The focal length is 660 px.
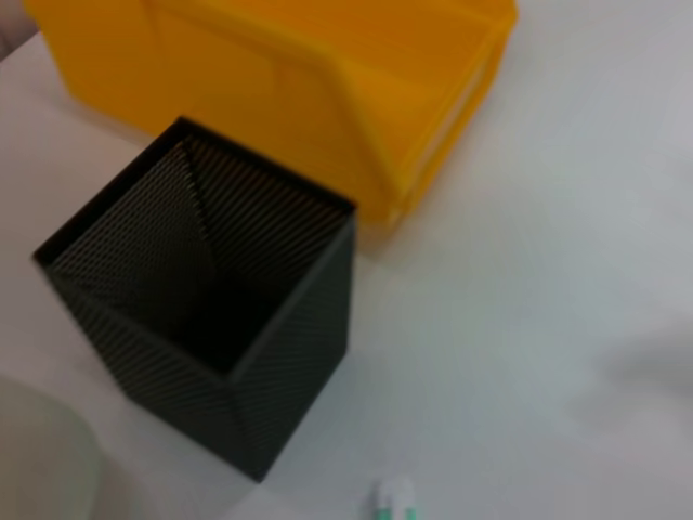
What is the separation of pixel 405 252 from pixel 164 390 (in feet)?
0.47

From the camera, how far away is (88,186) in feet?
1.11

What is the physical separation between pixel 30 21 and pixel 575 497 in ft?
1.32

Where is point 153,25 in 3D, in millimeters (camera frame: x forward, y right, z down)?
(273, -76, -97)

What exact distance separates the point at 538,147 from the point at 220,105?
0.18 m

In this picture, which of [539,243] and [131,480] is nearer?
[131,480]

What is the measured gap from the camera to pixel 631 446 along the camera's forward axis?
0.27 m

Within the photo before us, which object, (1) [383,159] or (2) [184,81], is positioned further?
(2) [184,81]

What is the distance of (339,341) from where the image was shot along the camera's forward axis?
270mm

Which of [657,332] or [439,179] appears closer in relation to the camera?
[657,332]

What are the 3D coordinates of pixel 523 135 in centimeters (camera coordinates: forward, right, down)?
(36.9, 10.3, -7.1)

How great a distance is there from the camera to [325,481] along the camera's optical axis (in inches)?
10.35

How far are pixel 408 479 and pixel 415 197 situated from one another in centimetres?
12.1

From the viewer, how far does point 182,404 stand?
22.5cm

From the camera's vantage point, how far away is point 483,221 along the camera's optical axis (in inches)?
13.21

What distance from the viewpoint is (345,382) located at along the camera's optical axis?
286 mm

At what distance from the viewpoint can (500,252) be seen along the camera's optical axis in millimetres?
325

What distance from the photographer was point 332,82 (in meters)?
0.24

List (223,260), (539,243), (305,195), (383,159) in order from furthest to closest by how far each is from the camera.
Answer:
1. (539,243)
2. (223,260)
3. (383,159)
4. (305,195)

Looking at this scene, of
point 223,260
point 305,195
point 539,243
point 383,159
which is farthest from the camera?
point 539,243

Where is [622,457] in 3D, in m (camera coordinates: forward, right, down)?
(0.271, 0.115, 0.079)

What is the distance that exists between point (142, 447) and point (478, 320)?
0.15 metres

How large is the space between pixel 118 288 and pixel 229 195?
52mm
